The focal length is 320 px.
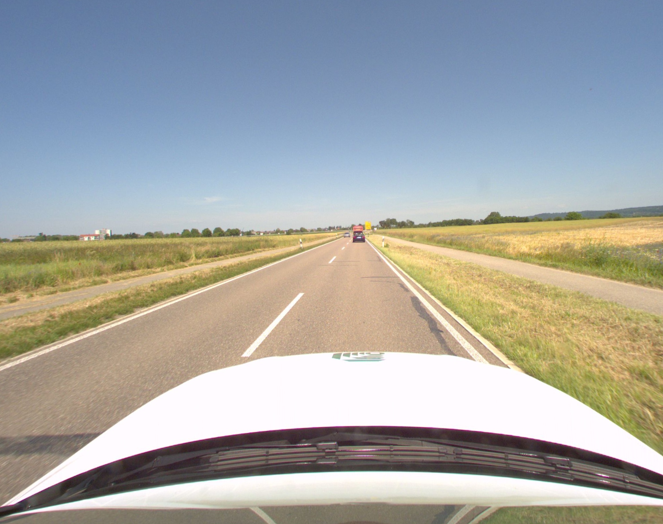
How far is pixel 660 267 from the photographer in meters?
9.29

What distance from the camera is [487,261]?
15.7 meters

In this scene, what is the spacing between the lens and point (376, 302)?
22.8 feet

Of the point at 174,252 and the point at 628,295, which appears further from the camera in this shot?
the point at 174,252

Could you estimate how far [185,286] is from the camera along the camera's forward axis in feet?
31.6

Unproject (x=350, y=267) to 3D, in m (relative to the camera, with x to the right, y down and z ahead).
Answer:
(0.85, 0.21, 13.74)

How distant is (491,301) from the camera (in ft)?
20.8

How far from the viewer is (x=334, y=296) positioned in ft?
25.2

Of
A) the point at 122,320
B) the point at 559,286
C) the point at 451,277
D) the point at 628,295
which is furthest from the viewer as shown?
the point at 451,277

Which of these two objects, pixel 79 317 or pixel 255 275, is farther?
pixel 255 275

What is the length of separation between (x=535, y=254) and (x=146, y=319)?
55.7ft

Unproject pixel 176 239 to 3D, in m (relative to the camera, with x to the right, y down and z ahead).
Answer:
(-22.27, -3.43, 48.48)

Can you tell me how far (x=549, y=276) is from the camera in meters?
10.3

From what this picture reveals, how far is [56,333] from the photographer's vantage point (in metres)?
5.44

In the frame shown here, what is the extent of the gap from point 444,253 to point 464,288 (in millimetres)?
14378

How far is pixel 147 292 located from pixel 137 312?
1.80m

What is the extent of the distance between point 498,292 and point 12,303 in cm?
1346

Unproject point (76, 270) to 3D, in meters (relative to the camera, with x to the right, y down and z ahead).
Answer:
(-10.67, 0.28, 14.52)

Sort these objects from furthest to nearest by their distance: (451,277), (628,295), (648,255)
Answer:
(648,255)
(451,277)
(628,295)

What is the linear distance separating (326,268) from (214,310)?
7404 mm

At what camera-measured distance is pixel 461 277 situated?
978cm

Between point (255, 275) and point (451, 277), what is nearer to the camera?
point (451, 277)

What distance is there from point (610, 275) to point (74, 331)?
45.4ft
